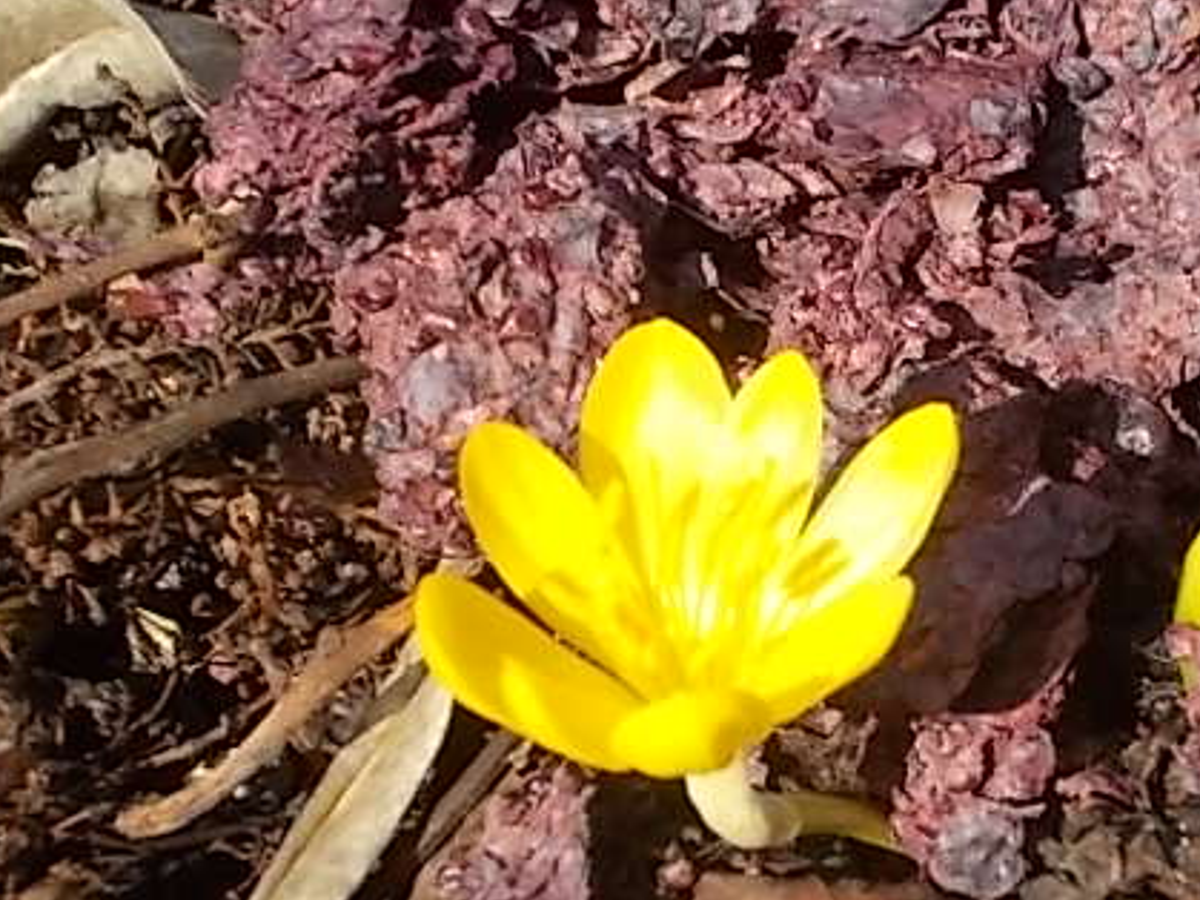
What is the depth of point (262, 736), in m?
0.279
